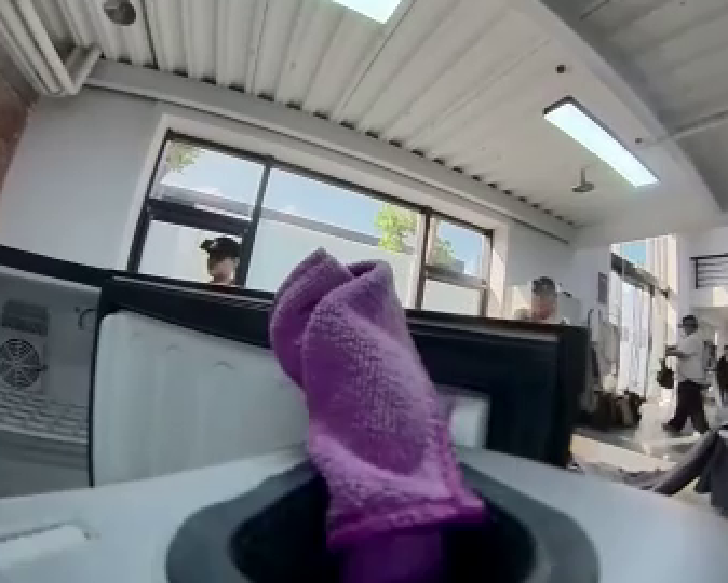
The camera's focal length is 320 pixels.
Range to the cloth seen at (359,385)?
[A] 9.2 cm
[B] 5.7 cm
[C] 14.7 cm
A
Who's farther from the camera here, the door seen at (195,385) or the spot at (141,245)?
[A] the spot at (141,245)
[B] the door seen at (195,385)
A
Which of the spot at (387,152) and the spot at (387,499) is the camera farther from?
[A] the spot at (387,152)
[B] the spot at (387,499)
A
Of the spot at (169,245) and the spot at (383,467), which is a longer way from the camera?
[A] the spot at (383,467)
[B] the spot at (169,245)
B
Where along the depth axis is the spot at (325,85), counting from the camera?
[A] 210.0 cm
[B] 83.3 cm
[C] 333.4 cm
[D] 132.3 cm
A
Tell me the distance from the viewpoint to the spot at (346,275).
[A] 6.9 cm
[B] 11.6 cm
B
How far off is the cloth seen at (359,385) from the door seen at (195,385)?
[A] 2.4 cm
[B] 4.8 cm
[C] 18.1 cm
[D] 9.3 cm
C
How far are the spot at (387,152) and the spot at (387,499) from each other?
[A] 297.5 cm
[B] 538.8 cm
A
